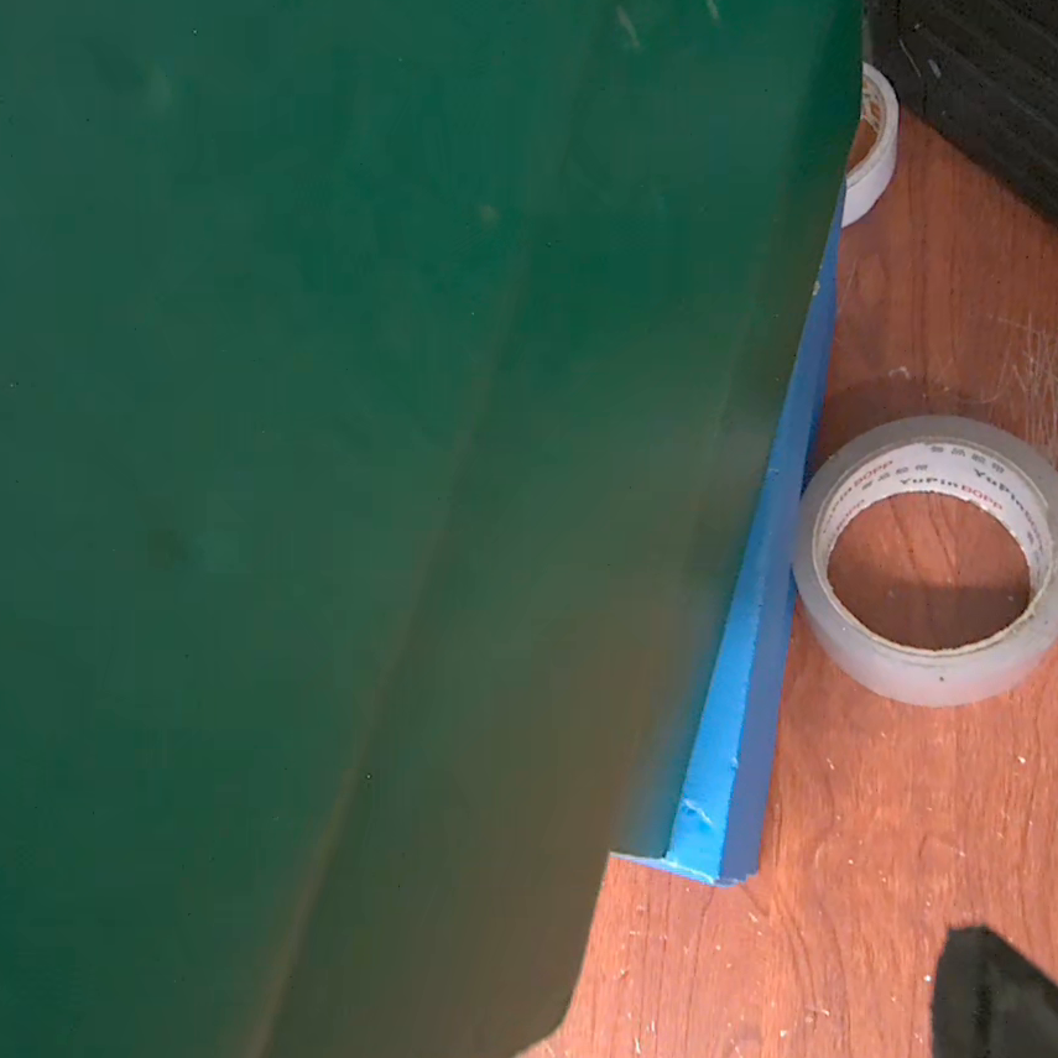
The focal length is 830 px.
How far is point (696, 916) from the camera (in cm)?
33.2
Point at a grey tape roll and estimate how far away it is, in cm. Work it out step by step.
Position in the image: (954, 455)
Edge pixels: (920, 704), (961, 418)
Size in pixels = √((961 − 920)² + (704 − 418)²) = 289 px
Physical size ≈ 10.2 cm
Depth = focal length × physical size ÷ size in pixels = 830 × 10.2 ÷ 289 = 29.3 cm
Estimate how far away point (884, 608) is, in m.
0.347
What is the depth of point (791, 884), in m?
0.324
